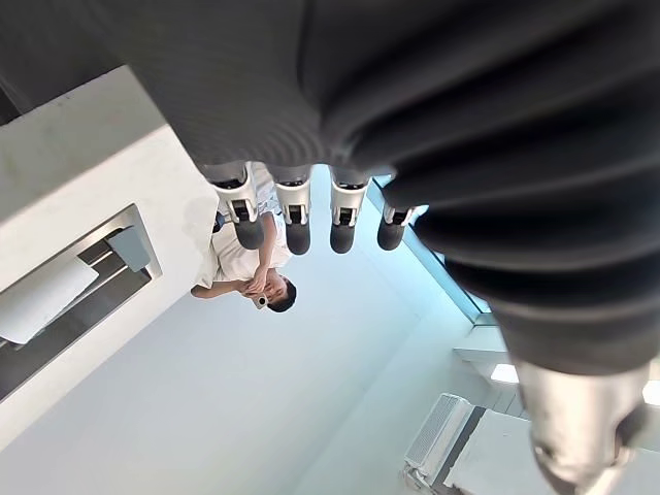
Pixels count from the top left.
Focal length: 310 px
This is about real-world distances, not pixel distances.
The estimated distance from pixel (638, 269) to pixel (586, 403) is 3.9 cm.
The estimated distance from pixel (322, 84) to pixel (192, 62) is 2.7 cm.
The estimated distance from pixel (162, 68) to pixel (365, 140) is 4.5 cm.
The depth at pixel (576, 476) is 9.6 cm.
